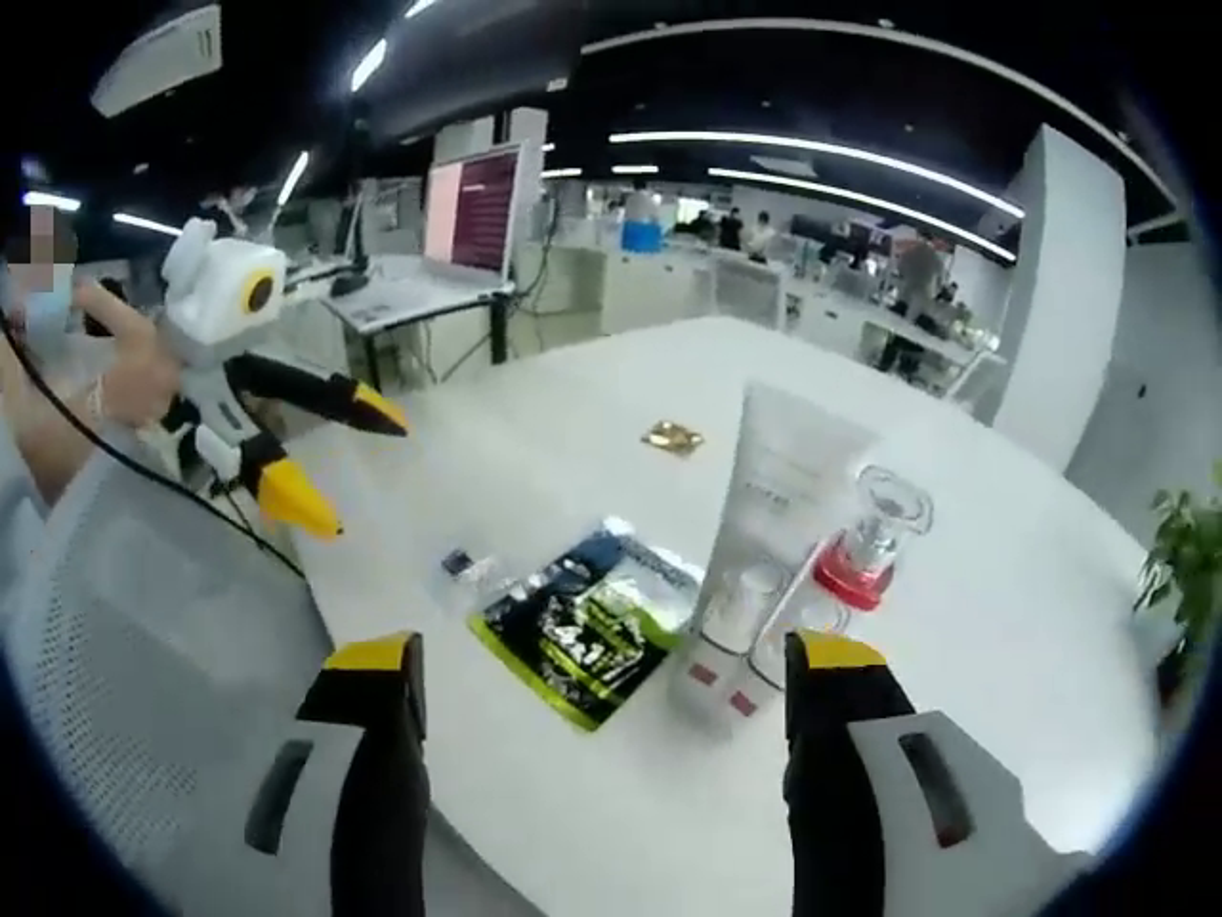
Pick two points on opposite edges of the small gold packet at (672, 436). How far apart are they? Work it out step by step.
Actual size ~ 6.6 cm
Edges: (650, 428), (698, 447)
Apparent size = sqrt((698 - 650)**2 + (447 - 428)**2) = 52 px
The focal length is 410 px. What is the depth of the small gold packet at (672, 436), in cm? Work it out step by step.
Depth = focal length * actual size / apparent size = 410 * 6.6 / 52 = 52.0 cm
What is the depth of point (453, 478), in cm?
39.8
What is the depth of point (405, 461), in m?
0.415
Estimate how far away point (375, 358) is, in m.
1.471
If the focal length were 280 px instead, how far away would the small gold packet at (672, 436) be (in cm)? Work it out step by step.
Depth = focal length * actual size / apparent size = 280 * 6.6 / 52 = 35.5 cm
